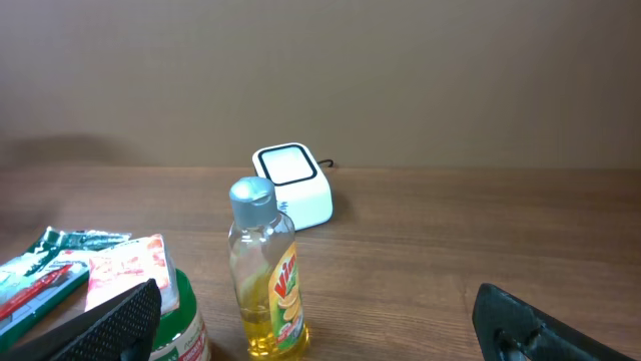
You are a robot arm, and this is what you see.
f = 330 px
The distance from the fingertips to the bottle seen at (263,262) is 5.5 in.
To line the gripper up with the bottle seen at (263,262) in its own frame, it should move 1.5 in to the left and 3.0 in down.
